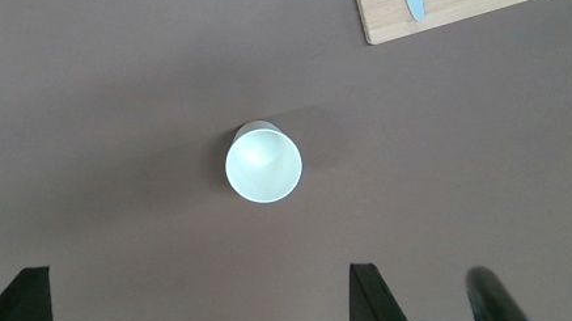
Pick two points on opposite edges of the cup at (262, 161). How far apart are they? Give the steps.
Actual size ~ 8.1 cm
Edges: (235, 189), (287, 138)
Size in pixels = sqrt((287 - 235)**2 + (189 - 138)**2) = 73 px
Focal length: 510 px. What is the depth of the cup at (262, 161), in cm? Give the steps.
Depth = focal length * actual size / size in pixels = 510 * 8.1 / 73 = 56.6 cm
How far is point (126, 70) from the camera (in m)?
0.571
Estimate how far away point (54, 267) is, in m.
0.609
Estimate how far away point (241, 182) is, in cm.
53.1
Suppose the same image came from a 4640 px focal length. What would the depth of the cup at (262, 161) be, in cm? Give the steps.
Depth = focal length * actual size / size in pixels = 4640 * 8.1 / 73 = 514.8 cm
